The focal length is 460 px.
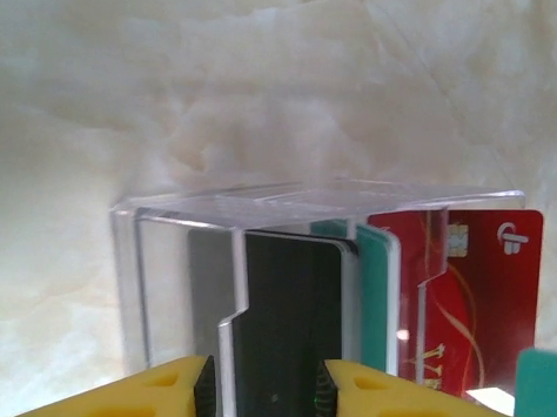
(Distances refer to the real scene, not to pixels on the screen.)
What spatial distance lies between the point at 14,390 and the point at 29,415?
81 mm

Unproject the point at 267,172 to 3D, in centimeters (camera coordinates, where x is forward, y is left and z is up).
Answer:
(17.2, 0.4, 1.3)

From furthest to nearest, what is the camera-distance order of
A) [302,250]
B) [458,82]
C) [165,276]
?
[458,82] → [165,276] → [302,250]

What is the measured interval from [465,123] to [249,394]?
0.176 metres

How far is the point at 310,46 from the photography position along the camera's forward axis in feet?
0.580

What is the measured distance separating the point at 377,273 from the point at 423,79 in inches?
5.05

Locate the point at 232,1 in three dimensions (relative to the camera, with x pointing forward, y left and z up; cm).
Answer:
(15.6, 1.6, 7.0)

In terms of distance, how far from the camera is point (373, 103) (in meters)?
0.199

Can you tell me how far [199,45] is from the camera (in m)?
0.151

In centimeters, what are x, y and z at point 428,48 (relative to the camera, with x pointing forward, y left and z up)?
(21.4, -6.9, 7.3)

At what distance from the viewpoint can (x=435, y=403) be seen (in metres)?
0.071

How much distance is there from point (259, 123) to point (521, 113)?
0.175 metres

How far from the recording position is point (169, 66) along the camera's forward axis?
0.147 meters

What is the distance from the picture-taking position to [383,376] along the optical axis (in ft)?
0.265

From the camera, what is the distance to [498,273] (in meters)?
0.155

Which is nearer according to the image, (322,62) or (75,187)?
(75,187)

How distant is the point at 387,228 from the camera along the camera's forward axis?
0.468 feet

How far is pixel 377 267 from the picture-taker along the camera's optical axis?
0.120m

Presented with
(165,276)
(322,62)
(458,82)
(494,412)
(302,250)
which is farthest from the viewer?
(458,82)

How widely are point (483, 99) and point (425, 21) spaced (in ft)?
0.190

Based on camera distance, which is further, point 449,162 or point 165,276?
point 449,162

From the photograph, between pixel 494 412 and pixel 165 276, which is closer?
pixel 494 412

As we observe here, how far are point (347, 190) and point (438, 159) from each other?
63 mm
